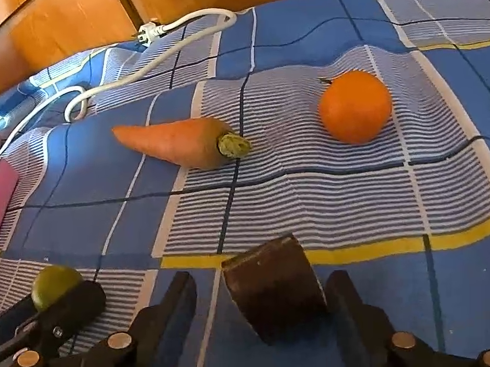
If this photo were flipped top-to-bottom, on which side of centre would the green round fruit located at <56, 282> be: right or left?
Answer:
left
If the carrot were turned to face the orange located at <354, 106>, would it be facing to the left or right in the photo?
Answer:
right
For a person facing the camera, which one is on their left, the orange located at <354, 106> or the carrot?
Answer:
the orange
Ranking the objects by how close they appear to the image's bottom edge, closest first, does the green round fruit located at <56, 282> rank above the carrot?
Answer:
yes
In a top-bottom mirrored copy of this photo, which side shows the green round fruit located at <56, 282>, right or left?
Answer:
left
